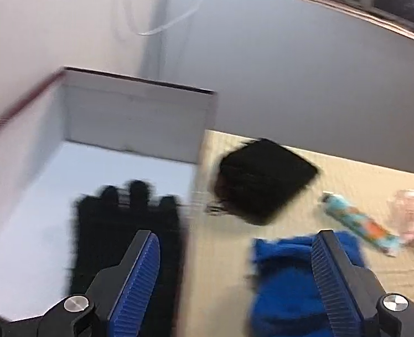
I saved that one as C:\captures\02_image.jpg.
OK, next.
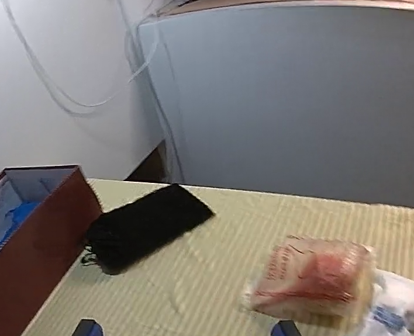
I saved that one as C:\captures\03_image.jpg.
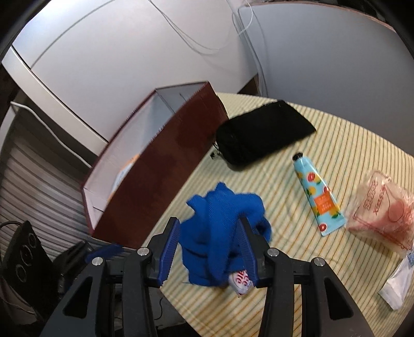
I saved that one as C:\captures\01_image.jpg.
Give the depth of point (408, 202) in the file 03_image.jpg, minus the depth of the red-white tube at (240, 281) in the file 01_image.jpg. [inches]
23.5
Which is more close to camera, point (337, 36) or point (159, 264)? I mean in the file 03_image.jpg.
point (159, 264)
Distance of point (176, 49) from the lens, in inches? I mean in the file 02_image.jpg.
30.6
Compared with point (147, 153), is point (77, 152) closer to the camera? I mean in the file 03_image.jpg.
Yes
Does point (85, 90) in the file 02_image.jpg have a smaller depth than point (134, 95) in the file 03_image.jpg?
Yes
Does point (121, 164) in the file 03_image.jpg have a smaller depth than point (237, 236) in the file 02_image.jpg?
No
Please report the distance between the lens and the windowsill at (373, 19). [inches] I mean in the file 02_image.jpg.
29.0
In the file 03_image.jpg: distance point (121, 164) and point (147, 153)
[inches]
4.1
